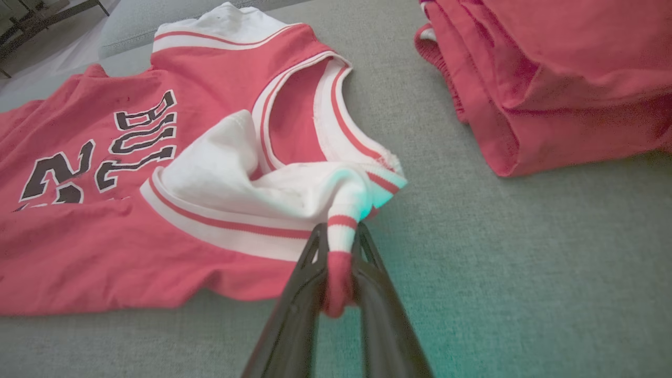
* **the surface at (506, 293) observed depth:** 118 mm
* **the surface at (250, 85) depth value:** 196 mm
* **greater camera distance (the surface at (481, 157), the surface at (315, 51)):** the surface at (315, 51)
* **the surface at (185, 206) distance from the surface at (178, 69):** 162 mm
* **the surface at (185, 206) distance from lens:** 128 mm
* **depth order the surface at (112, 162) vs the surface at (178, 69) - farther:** the surface at (178, 69)
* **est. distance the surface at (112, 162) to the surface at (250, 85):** 113 mm
